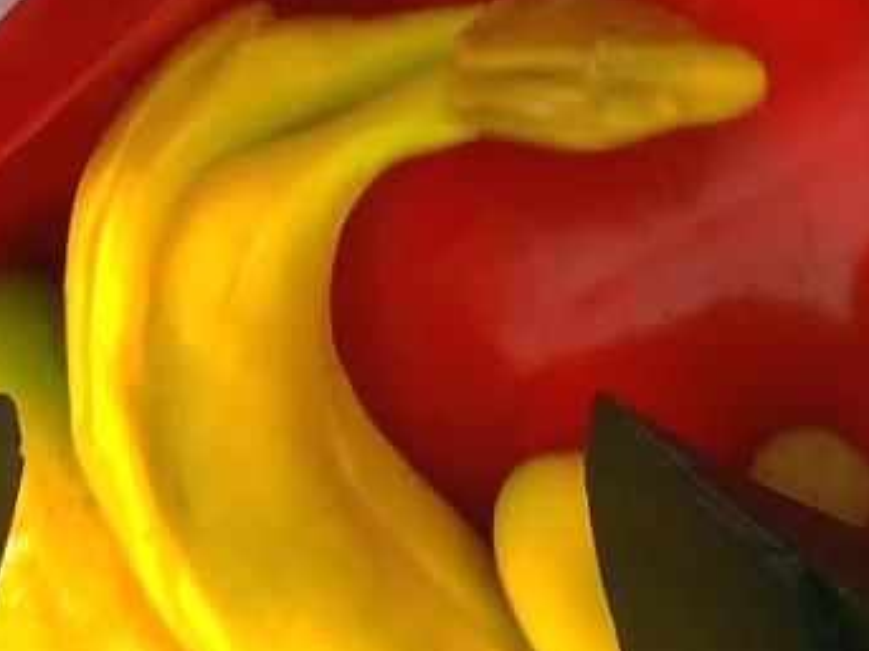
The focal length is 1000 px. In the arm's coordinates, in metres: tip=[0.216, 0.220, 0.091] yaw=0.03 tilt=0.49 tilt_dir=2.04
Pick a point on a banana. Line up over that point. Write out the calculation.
Banana: pixel (302, 563)
Going straight down, the gripper lands at: (329, 356)
Offset right in the image ≈ -0.003 m
Offset up in the image ≈ -0.035 m
Image right, in the arm's axes = (cos(yaw), sin(yaw)) = (cos(0.03), sin(0.03)) = (1.000, 0.030)
Image up, in the arm's axes = (-sin(yaw), cos(yaw)) = (-0.030, 1.000)
Move = offset right · image right + offset up · image up = -0.003 · (1.000, 0.030) + (-0.035) · (-0.030, 1.000) = (-0.002, -0.035) m
Goal = tip + move = (0.216, 0.220) + (-0.002, -0.035) = (0.214, 0.185) m
Length of the move = √((-0.002)² + (-0.035)²) = 0.035 m
Lined up before moving (within 0.02 m)? 0.035 ≥ 0.02, so no
